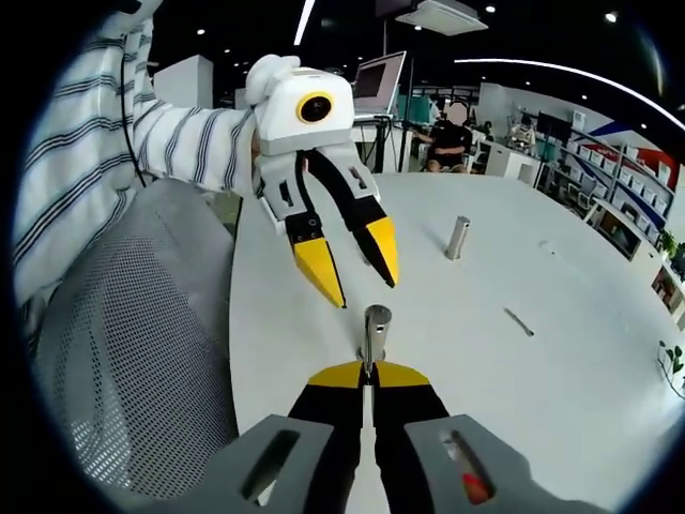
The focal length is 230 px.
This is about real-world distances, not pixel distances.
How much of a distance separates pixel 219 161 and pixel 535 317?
435 mm

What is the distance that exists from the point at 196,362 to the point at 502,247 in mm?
482

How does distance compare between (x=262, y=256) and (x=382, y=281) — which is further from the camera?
(x=262, y=256)

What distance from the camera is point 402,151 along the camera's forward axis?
1.87 metres

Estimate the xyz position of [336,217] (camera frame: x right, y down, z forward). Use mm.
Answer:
(-36, -80, 403)

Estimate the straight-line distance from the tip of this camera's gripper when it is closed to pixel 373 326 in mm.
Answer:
33

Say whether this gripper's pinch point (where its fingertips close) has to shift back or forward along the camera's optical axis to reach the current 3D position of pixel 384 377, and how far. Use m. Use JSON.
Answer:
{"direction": "back", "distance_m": 0.031}

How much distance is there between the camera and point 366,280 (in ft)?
0.92

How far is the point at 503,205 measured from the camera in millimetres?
533

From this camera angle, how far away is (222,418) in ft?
0.50

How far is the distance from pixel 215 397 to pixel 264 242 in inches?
9.43

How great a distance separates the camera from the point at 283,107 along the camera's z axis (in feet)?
0.39

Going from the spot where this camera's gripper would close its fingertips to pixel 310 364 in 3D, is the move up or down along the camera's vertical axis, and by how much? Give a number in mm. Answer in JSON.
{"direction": "down", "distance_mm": 30}

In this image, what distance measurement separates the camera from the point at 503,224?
0.43m

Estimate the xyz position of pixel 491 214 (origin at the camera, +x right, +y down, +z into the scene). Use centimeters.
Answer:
(32.3, -11.4, 46.8)

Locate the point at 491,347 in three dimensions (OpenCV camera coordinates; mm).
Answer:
(144, 91, 200)

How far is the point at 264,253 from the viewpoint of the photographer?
31.6 cm

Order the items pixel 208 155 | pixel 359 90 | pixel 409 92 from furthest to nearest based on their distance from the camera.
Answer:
pixel 409 92, pixel 359 90, pixel 208 155

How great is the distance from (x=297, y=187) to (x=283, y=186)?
1.1 cm

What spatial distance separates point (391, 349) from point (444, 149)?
2.36 metres

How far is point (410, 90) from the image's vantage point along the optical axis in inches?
57.65

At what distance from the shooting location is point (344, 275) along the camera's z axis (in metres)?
0.28

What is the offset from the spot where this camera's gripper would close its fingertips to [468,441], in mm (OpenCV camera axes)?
(27, -12, -83)

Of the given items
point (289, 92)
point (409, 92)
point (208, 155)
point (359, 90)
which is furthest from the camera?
point (409, 92)

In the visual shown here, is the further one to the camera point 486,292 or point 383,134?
point 383,134

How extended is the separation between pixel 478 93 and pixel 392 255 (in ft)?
21.05

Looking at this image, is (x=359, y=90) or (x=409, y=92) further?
(x=409, y=92)
